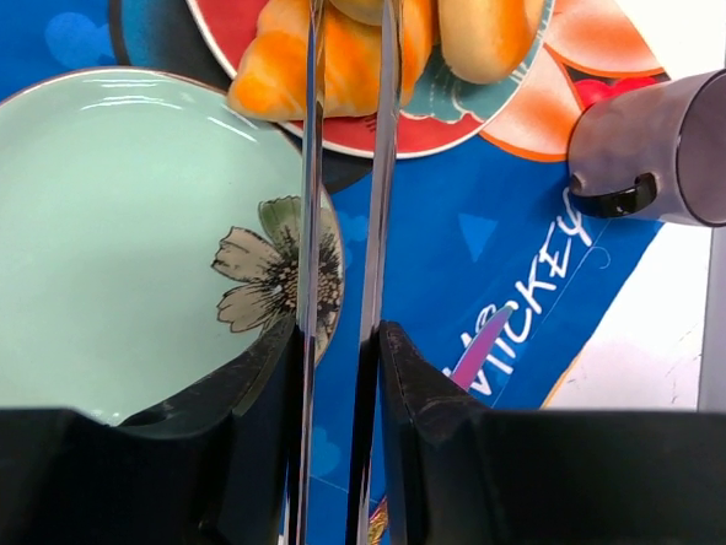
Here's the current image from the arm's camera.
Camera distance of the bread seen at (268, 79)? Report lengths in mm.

211 millimeters

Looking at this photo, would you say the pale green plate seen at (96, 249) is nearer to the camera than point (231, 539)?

no

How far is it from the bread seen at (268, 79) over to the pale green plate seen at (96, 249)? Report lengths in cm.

12.1 centimeters

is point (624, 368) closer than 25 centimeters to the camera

no

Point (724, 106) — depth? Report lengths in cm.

29.1 centimeters

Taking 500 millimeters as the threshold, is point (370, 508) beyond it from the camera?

no

